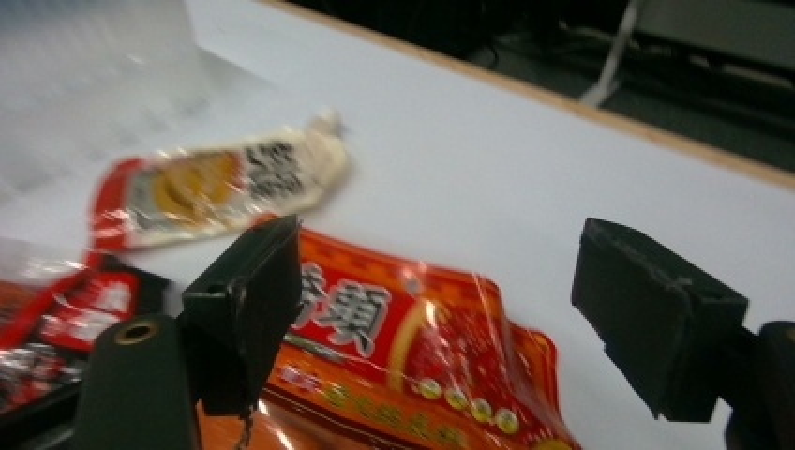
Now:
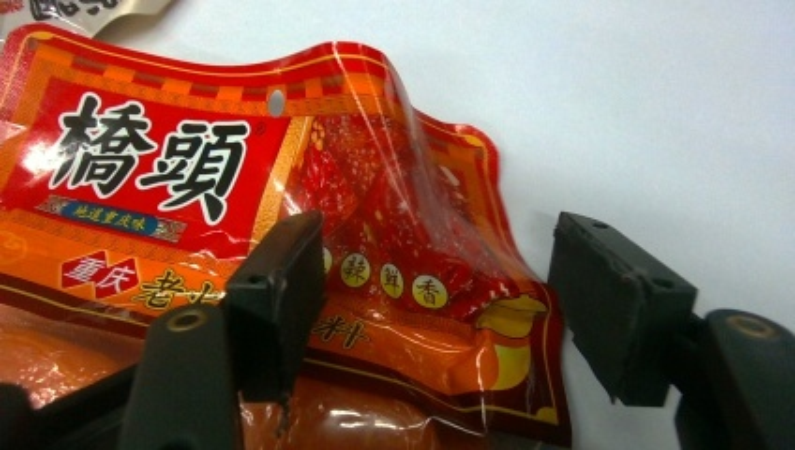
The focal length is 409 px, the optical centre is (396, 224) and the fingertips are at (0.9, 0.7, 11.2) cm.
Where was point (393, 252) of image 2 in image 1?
[487, 393]
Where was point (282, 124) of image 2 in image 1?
[412, 297]
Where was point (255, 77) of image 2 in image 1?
[398, 265]
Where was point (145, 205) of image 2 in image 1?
[322, 337]
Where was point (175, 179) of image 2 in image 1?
[339, 321]
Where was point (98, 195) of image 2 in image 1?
[291, 329]
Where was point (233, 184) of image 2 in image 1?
[378, 331]
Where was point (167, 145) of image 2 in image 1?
[335, 297]
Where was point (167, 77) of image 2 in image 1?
[336, 251]
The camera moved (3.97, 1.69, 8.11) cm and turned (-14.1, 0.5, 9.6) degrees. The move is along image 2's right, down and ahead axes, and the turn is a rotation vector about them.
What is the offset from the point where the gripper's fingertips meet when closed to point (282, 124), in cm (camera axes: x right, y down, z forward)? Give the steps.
Same point in image 1: (412, 297)
Lens distortion: small
Without the rotation = (412, 297) rotated by (14.1, -0.5, -9.6) degrees = (412, 193)
Disparity in x = 412 - 282 = 130 px
Pixels from centre = 412 - 396 = 16 px
Depth = (focal length * move right - pixels from centre * move ahead) / disparity = (409 * 3.97 - 16 * 8.11) / 130 = (1623.73 - 129.76) / 130 = 1493.97 / 130 = 11.5 cm
Right of the camera = (x - centre x) * depth / focal length = (282 - 396) * 11.5 / 409 = -3.2 cm
Down from the camera = (y - centre y) * depth / focal length = (124 - 224) * 11.5 / 409 = -2.8 cm
Offset = (right, down, depth) - fingertips = (-3.2, -2.8, 11.5) - (0.9, 0.7, 11.2) = (-4.1, -3.5, 0.3) cm
Would closing now pinch that exact spot? no
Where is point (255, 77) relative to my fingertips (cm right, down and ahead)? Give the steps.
Same point in image 1: (398, 265)
Lens distortion: small
Without the rotation = (398, 265) rotated by (14.1, -0.5, -9.6) degrees = (393, 164)
Disparity in x = 393 - 255 = 138 px
Pixels from centre = 393 - 396 = -3 px
Depth = (focal length * move right - pixels from centre * move ahead) / disparity = (409 * 3.97 - (-3) * 8.11) / 138 = (1623.73 - (-24.33)) / 138 = 1648.06 / 138 = 11.9 cm
Right of the camera = (x - centre x) * depth / focal length = (255 - 396) * 11.9 / 409 = -4.1 cm
Down from the camera = (y - centre y) * depth / focal length = (77 - 224) * 11.9 / 409 = -4.3 cm
Offset = (right, down, depth) - fingertips = (-4.1, -4.3, 11.9) - (0.9, 0.7, 11.2) = (-5.0, -5.0, 0.7) cm
Would closing now pinch that exact spot? no
